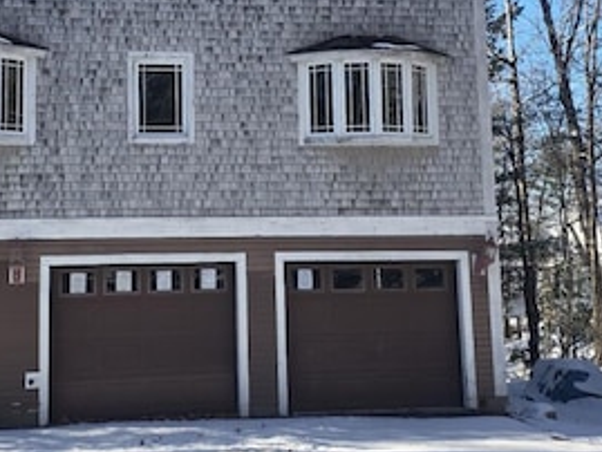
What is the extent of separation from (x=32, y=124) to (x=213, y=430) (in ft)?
13.9

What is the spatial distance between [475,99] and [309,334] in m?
3.78

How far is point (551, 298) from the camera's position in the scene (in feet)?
82.3

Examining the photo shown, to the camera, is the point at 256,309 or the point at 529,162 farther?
the point at 529,162

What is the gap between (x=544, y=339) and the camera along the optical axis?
2631 cm

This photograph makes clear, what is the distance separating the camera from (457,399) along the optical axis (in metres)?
13.1

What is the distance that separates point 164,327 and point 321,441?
2786mm

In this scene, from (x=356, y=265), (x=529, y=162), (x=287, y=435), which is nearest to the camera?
(x=287, y=435)

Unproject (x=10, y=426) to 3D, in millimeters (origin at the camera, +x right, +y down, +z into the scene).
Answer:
(-3480, 2391, 11505)

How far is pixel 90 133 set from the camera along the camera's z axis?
1177 centimetres

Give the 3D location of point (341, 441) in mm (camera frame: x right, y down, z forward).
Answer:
(396, 2236, 10460)

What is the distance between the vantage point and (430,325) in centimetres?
1305

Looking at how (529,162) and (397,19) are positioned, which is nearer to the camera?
(397,19)

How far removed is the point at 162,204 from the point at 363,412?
12.1ft

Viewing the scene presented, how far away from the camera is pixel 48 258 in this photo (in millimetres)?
11630

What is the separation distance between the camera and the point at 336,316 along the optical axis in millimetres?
12791

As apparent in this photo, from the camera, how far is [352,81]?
12.4 m

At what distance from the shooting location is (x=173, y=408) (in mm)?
12167

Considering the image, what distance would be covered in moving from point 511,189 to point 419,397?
931cm

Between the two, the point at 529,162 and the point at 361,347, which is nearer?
the point at 361,347

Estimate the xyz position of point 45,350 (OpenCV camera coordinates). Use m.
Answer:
(-3.11, 1.51, 11.67)

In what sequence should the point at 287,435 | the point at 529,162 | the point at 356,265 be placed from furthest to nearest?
the point at 529,162 → the point at 356,265 → the point at 287,435

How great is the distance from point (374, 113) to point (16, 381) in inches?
218
